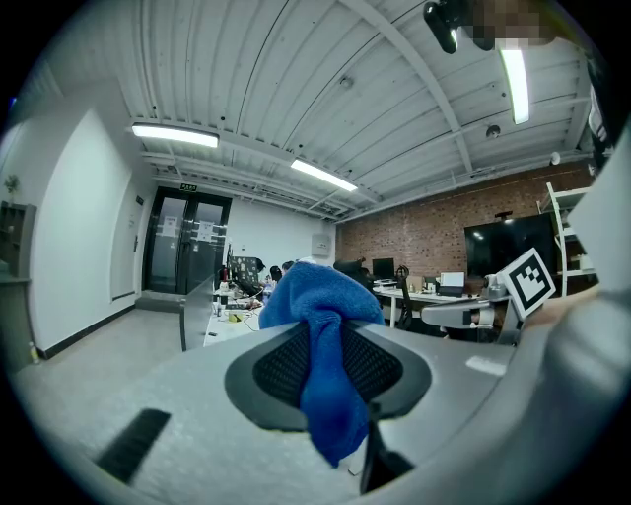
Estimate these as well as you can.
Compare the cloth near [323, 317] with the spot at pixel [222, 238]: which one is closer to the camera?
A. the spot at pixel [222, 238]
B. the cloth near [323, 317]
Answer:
B
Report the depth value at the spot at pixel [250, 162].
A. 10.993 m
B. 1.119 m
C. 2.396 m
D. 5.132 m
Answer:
C
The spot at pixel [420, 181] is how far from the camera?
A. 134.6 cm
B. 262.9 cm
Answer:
B
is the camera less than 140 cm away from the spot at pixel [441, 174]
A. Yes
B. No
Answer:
B
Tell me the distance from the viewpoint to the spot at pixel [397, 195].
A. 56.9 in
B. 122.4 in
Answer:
B
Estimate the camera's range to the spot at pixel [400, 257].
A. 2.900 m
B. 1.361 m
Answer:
A
